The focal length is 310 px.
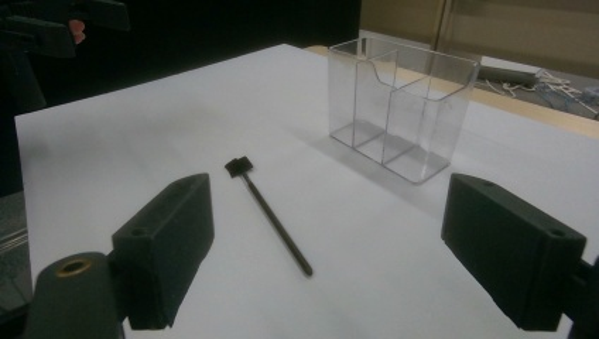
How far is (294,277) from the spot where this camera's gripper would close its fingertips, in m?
0.128

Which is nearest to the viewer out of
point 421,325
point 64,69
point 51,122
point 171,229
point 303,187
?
point 171,229

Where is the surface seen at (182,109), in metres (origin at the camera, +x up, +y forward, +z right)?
(0.087, 0.448, -0.170)

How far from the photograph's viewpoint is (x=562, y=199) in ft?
0.864

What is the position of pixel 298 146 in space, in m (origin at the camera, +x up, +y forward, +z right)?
(0.026, 0.353, 0.000)

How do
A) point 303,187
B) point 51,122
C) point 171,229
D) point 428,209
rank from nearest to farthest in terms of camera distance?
1. point 171,229
2. point 428,209
3. point 303,187
4. point 51,122

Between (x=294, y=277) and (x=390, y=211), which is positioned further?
(x=390, y=211)

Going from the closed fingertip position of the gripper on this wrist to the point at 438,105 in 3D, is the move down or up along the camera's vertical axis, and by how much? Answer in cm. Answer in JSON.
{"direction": "up", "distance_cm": 5.6}

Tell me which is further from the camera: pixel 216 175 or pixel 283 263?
pixel 216 175

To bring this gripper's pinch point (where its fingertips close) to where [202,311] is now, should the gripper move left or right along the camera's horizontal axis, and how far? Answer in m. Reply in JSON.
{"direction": "left", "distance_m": 0.073}

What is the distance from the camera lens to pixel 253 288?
0.700ft

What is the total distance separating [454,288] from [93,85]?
939 mm

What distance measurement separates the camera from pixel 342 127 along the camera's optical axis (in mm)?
337

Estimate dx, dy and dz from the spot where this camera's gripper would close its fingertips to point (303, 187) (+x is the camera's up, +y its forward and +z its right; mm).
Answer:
(-11, 183, -5)

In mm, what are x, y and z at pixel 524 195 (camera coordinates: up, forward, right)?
(-23, 270, 200)

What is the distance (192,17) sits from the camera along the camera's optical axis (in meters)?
0.879

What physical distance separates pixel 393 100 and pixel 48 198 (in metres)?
0.346

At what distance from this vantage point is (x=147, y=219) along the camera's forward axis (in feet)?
0.223

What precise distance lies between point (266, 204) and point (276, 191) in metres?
0.023

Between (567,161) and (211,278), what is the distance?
0.352m

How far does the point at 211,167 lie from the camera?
330 millimetres

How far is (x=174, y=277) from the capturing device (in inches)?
2.74

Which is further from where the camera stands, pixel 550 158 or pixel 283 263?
pixel 550 158

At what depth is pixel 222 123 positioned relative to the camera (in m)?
0.407

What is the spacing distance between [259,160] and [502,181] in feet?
0.787

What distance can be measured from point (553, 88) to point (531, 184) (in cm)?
212.4

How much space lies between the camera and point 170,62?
88.9cm
